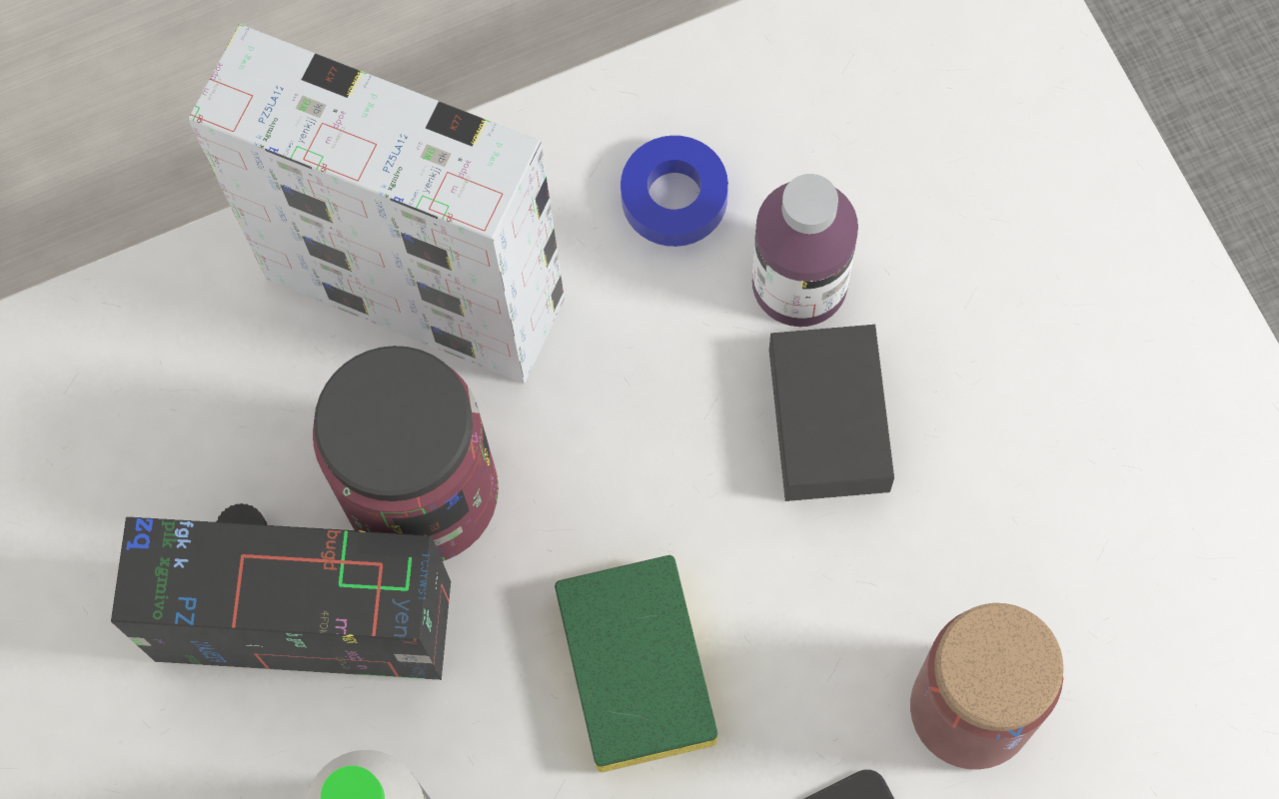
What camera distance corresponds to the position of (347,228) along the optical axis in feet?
3.891

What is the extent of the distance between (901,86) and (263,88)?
42.4 cm

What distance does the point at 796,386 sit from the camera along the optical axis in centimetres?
128.1

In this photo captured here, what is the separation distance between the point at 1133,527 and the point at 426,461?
412mm

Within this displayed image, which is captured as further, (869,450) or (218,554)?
(869,450)

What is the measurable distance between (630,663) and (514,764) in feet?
0.284

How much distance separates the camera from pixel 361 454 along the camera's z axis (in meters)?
1.160

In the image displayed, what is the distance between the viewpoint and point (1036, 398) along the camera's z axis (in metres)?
1.308

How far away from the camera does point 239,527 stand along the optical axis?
3.890 ft

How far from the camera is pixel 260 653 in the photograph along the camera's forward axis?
1226 mm

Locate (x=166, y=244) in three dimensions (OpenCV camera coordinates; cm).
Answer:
(-28.4, -9.3, 135.0)

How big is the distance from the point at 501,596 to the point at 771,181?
0.300m

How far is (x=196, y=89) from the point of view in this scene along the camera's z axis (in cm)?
148.0

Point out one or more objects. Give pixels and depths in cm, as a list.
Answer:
- jar (406, 447): 116.0 cm

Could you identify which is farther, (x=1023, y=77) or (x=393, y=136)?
(x=1023, y=77)

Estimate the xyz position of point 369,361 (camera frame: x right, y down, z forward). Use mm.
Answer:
(-141, -20, 1176)

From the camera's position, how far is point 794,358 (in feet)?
4.220

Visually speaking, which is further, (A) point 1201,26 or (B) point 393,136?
(A) point 1201,26
